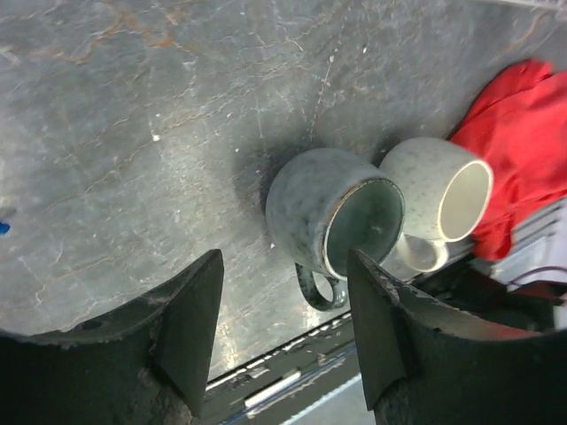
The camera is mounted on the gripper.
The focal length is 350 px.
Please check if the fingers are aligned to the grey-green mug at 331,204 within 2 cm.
nope

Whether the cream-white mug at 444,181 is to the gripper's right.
yep

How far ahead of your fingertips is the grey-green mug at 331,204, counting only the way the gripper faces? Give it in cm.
approximately 6.6 cm

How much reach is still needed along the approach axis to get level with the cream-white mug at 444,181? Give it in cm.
approximately 11.9 cm

